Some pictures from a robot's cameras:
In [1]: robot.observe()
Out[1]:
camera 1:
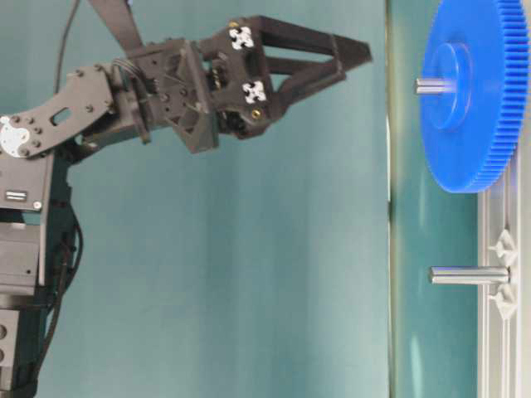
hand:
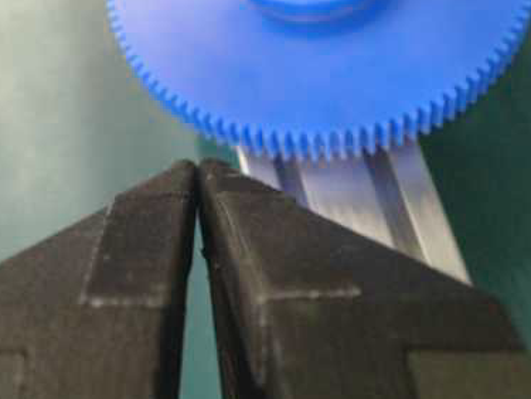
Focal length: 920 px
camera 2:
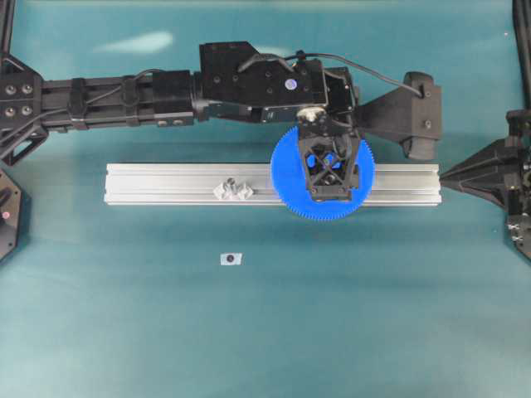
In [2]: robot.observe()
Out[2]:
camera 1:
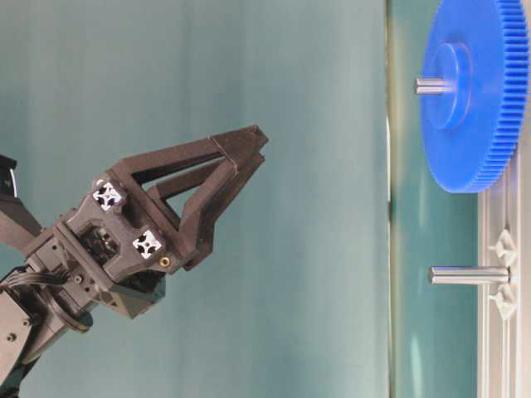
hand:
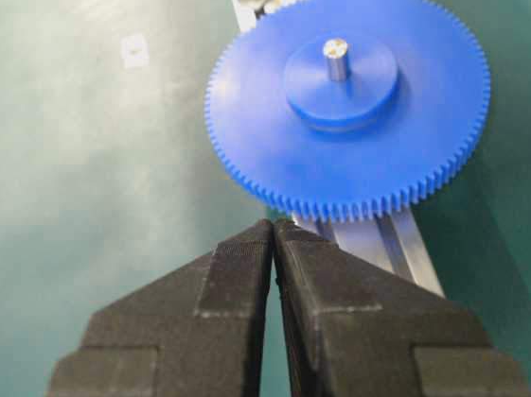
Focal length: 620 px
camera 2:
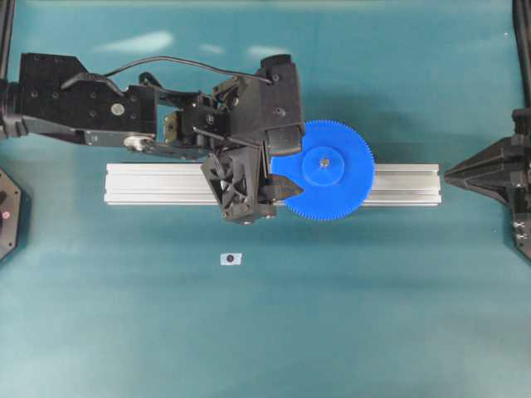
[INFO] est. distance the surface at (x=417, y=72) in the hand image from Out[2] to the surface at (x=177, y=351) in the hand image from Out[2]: 25 cm
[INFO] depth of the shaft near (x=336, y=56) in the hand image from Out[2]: 29 cm
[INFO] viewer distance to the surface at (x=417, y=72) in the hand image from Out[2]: 30 cm
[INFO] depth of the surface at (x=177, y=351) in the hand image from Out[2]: 8 cm
